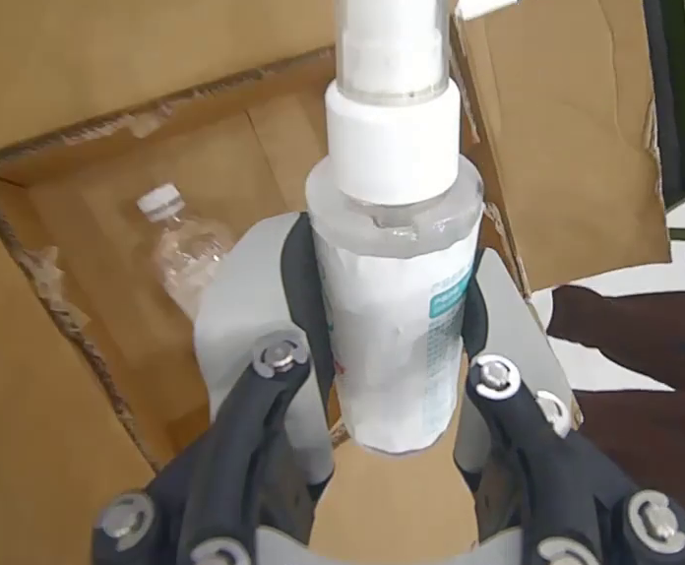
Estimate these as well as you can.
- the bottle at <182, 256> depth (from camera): 0.397 meters.
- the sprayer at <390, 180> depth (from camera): 0.091 meters.
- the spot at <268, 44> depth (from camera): 0.255 meters.
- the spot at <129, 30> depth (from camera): 0.216 meters.
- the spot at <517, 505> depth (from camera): 0.071 meters.
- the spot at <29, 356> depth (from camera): 0.219 meters.
